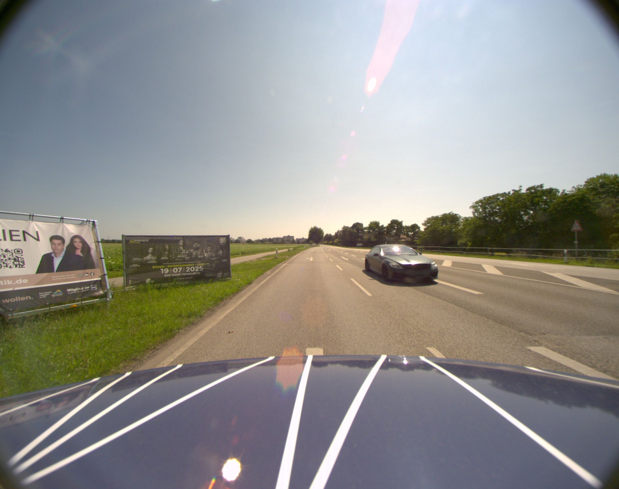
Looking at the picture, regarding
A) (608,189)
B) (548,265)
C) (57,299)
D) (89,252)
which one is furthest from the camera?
(608,189)

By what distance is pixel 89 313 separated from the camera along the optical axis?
5046 mm

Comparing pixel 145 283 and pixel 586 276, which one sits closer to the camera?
pixel 145 283

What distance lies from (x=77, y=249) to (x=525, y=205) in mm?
65857

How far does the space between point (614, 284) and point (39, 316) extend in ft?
53.0

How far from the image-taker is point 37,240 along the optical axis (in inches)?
182

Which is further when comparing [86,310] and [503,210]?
[503,210]

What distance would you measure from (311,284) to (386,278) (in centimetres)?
356

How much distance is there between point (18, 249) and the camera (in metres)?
4.32

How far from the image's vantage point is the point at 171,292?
23.4 ft

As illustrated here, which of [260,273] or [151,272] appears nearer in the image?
[151,272]

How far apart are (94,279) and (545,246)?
61340 millimetres

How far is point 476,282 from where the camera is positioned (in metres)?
8.36

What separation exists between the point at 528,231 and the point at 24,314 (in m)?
68.3

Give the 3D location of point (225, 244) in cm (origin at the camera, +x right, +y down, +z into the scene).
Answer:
(-343, -8, 879)

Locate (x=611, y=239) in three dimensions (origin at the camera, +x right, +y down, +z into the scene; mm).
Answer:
(46528, -1146, 33577)

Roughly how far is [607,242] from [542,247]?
8.90 m

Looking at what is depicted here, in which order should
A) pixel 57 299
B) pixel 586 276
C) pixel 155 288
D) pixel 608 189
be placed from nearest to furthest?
pixel 57 299
pixel 155 288
pixel 586 276
pixel 608 189

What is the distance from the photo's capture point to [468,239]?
61.0m

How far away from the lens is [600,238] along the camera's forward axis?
3686 cm

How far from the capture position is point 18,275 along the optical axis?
4243 millimetres

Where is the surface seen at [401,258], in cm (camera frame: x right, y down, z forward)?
(402, 52, 969)

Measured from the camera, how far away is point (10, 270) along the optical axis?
4139mm
